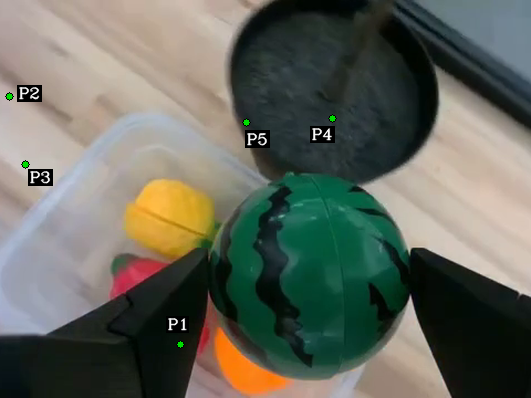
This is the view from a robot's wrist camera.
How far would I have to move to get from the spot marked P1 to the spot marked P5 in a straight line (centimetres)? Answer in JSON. {"estimate_cm": 13.5}
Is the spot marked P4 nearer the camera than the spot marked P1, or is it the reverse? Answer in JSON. {"estimate": "spot marked P1"}
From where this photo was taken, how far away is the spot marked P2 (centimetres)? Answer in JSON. {"estimate_cm": 28.1}
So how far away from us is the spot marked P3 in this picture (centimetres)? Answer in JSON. {"estimate_cm": 26.7}
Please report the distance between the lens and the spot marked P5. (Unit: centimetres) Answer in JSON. {"estimate_cm": 19.2}
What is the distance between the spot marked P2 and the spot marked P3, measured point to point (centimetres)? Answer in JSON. {"estimate_cm": 5.9}
